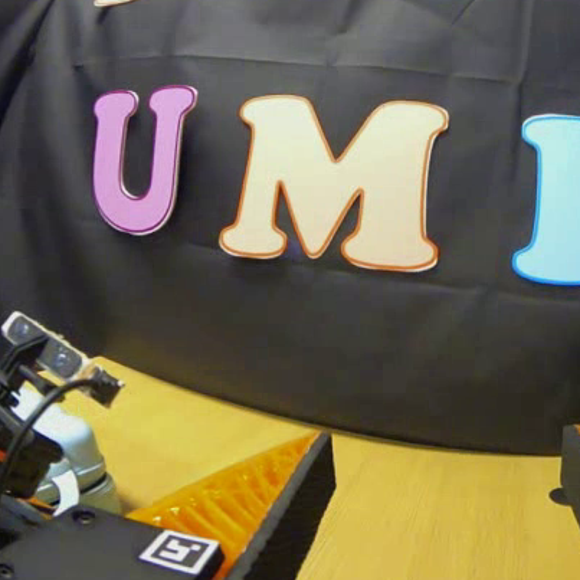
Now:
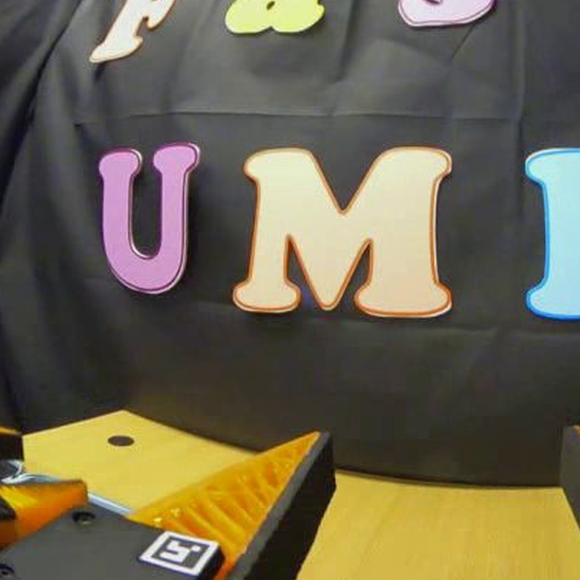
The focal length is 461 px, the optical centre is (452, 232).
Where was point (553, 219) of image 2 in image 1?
[545, 184]
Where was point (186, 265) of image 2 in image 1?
[174, 207]
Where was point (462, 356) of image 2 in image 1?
[444, 314]
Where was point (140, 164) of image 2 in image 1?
[136, 105]
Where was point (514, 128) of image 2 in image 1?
[514, 91]
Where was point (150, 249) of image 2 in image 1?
[139, 190]
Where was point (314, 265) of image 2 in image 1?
[303, 213]
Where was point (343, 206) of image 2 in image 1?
[336, 155]
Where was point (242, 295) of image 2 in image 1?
[228, 239]
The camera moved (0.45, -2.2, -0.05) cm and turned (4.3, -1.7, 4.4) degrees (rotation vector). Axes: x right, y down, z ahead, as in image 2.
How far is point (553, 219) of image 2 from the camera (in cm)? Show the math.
Match in image 1: (545, 184)
Lens distortion: too large to triangulate
Depth by eye ~ 74.9 cm
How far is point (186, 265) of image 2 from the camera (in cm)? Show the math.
Match in image 1: (174, 207)
Lens distortion: too large to triangulate
Depth by eye ~ 74.0 cm
